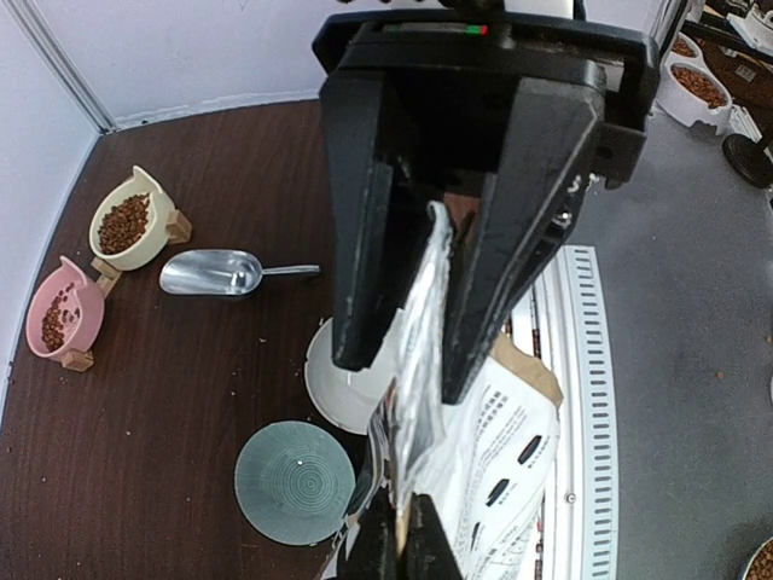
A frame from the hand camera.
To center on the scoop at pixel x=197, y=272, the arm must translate left.
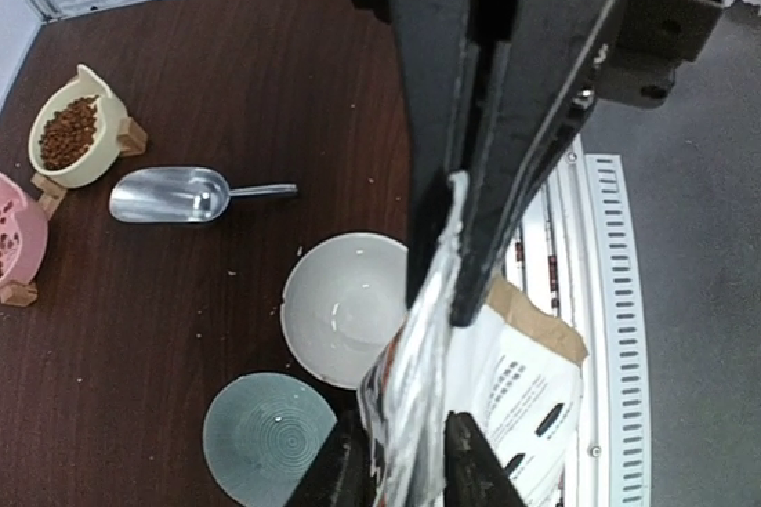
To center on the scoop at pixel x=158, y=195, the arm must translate left.
